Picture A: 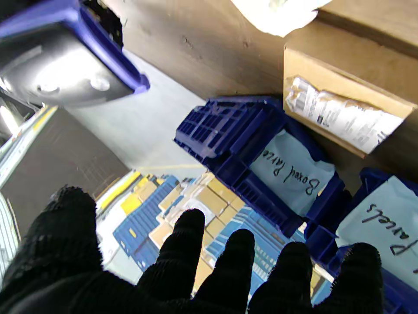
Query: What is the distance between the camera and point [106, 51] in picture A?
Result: 140 millimeters
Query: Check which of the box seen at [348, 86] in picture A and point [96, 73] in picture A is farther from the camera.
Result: The box seen at [348, 86] in picture A
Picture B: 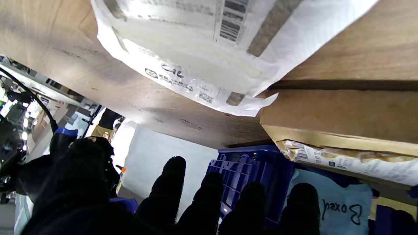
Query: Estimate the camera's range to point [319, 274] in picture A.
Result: 473 millimeters
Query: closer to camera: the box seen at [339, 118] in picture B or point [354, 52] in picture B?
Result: Point [354, 52] in picture B
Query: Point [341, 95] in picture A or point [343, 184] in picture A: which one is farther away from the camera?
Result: Point [343, 184] in picture A
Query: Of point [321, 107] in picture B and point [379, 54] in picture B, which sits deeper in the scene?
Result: Point [321, 107] in picture B
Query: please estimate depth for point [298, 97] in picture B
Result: 139 millimeters
